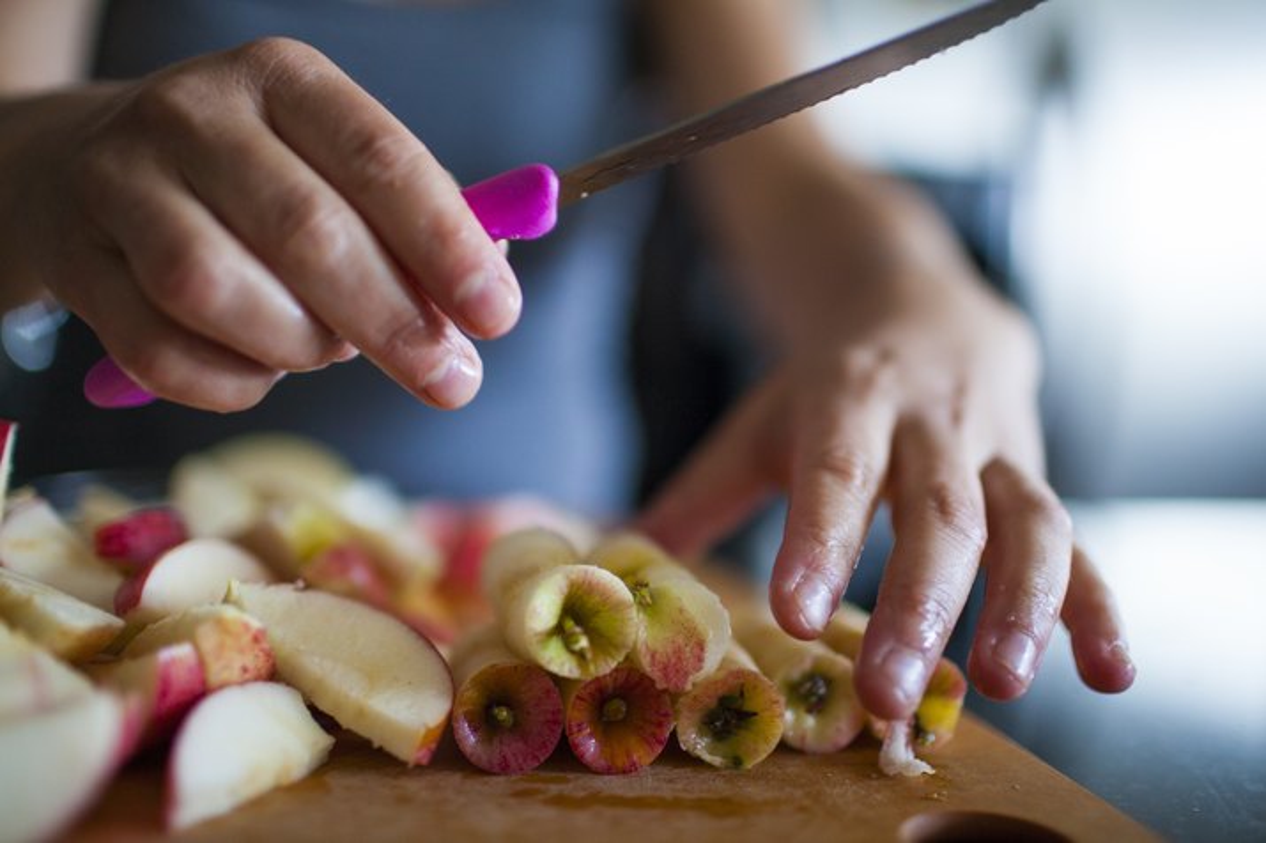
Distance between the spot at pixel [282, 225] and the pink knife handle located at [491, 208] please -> 4.9 cm
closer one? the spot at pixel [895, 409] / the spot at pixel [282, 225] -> the spot at pixel [282, 225]
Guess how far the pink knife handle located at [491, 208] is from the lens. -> 37.2 cm
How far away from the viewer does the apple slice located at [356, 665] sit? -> 37.7 cm
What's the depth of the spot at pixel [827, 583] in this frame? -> 38.5 cm
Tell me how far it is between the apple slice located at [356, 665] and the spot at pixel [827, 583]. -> 10.2 cm
